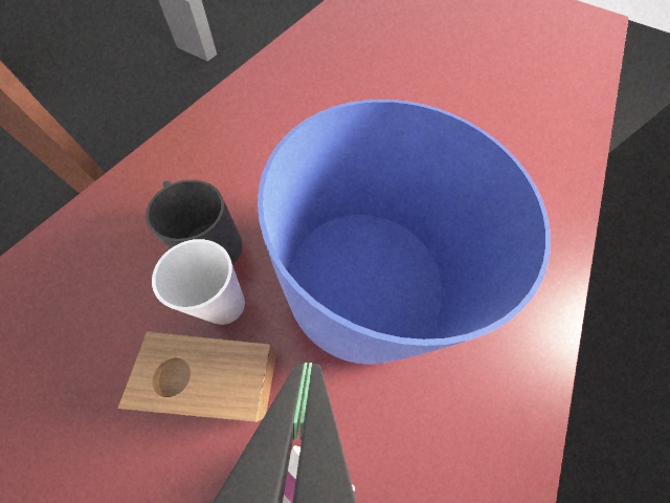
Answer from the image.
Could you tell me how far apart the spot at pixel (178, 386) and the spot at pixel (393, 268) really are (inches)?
Roughly 11 inches.
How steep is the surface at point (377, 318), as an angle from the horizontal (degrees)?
Roughly 0 degrees.
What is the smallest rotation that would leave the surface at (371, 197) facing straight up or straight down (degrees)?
Roughly 88 degrees.
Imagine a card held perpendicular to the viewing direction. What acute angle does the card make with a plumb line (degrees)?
Roughly 63 degrees.
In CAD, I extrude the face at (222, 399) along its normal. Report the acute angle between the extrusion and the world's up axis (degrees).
Roughly 0 degrees.
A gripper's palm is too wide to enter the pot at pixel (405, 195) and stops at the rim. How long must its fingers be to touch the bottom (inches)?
Roughly 7 inches.
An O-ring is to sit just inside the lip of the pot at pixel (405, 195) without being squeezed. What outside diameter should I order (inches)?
Roughly 9 inches.
